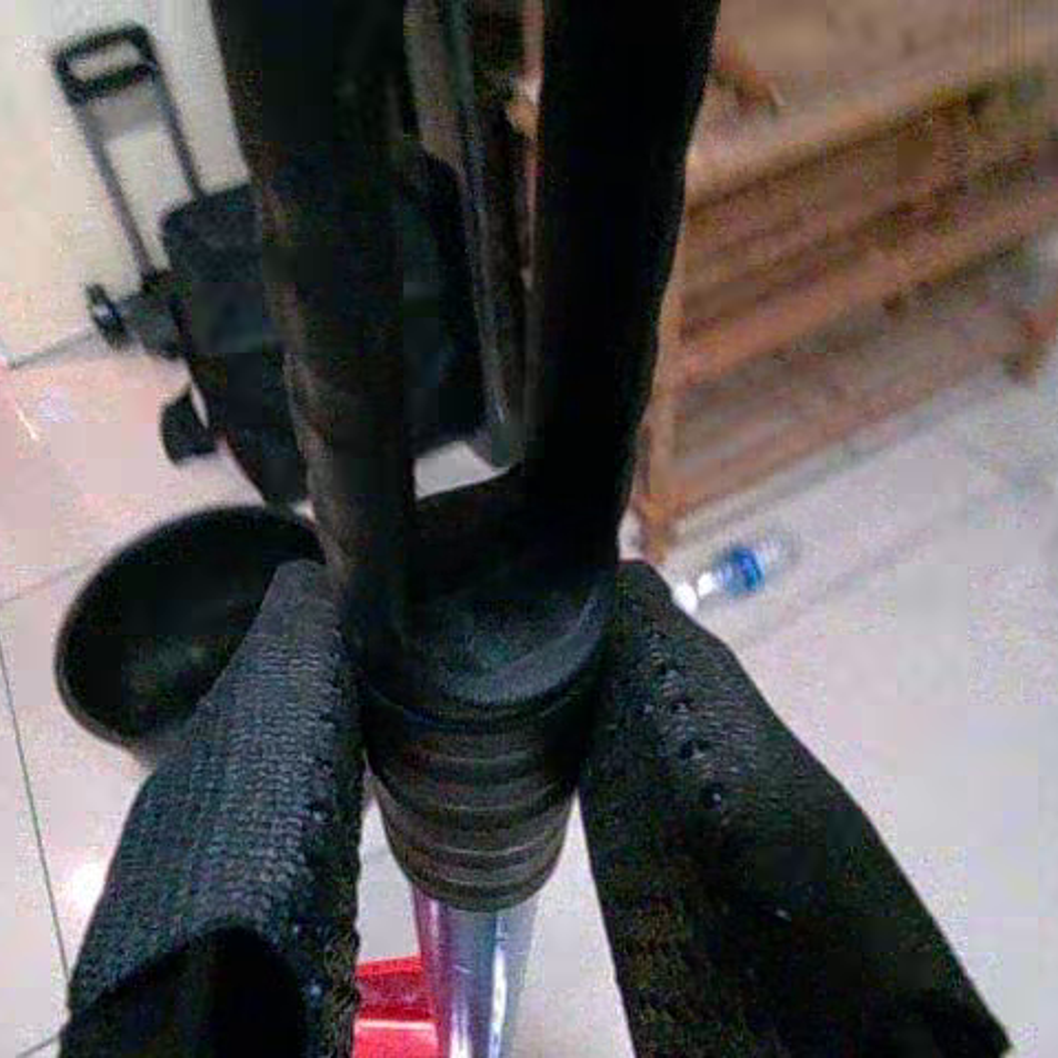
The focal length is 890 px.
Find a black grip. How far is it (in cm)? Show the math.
Position in the image: (82, 89)
Endpoints: (57, 79), (154, 47)
Apparent size = sqrt((154 - 57)^2 + (79 - 47)^2) = 102 px
True size ≈ 14.1 cm
Distance = focal length * true size / apparent size = 890 * 14.1 / 102 = 123.0 cm
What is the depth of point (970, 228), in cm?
85.3
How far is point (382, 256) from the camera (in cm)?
5.9
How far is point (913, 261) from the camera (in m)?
0.836
